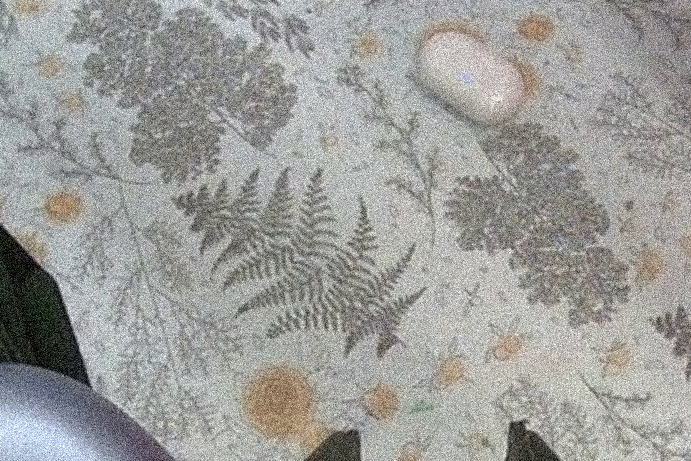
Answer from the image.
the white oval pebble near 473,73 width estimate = 40 millimeters.
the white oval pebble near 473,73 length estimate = 70 millimeters.
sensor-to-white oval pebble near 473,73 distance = 490 millimeters.
